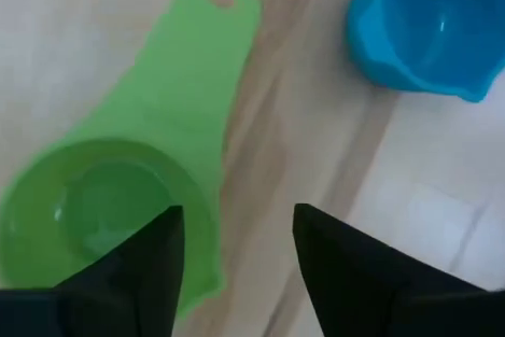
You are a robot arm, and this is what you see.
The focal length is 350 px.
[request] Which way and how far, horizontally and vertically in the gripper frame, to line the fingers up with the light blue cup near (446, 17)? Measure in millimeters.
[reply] right 98mm, then up 63mm
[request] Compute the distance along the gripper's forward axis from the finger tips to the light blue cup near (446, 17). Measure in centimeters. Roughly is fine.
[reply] 7cm
